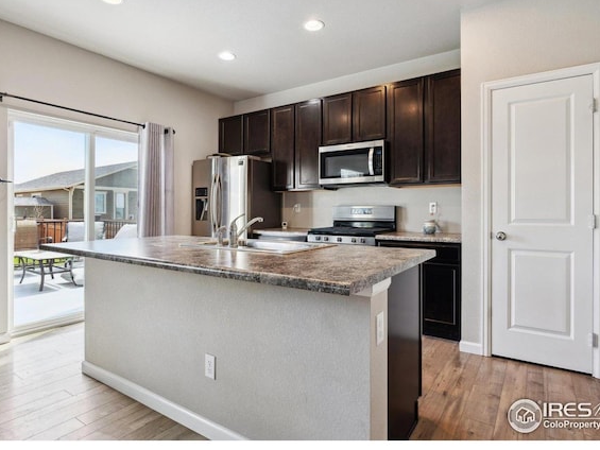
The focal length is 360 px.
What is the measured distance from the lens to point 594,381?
2.34m

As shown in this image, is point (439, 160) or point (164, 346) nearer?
point (164, 346)

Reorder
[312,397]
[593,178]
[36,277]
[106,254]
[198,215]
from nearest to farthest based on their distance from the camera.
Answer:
[312,397]
[106,254]
[593,178]
[36,277]
[198,215]

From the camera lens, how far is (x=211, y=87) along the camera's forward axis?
4.68 metres

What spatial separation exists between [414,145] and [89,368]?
3.20 m

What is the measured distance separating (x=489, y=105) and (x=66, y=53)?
376 centimetres

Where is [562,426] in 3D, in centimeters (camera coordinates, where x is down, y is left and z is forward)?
(102, -133, 185)

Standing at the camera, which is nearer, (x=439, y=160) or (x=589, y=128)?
(x=589, y=128)

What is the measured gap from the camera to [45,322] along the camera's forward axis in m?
3.40

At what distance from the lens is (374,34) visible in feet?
10.7

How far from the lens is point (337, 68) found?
4.06 metres

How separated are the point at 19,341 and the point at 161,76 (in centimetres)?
308

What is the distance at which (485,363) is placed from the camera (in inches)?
103

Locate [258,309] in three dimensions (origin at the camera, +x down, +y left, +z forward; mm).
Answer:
(365, 179, 1566)

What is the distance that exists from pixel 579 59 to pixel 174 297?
2.98 metres

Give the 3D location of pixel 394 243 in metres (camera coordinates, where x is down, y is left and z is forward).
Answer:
(0.17, -0.86, 3.31)

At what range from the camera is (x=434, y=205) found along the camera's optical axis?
3.70 meters

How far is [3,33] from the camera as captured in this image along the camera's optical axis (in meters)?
3.01

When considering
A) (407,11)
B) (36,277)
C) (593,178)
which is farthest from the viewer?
(36,277)

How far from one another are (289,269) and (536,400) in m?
1.83

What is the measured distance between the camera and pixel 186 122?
459cm

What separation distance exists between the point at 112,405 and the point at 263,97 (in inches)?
162

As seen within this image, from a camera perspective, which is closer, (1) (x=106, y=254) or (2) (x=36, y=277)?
(1) (x=106, y=254)
